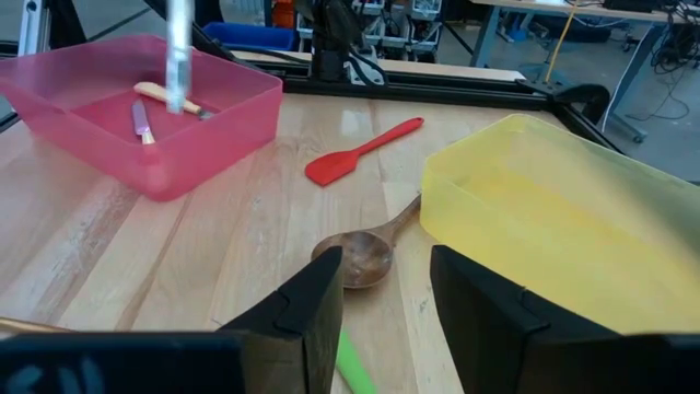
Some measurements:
Which is farther out, the point at (155,128) or the point at (120,345)? Return JSON.
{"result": "point at (155,128)"}
Find the real distance, not the image one, between the point at (155,128) and the point at (359,184). Give it in cm. Return JSON.
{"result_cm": 25.4}
Of the point at (19,322) and the point at (359,184), which is a longer way from the camera? Return JSON.
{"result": "point at (359,184)"}
Give me the range from the camera to the point at (166,306). Give it in cm. Return JSON.
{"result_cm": 24.7}
Tell me the distance between the camera and the point at (417,257). Give it in cm. Return JSON.
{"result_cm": 30.5}
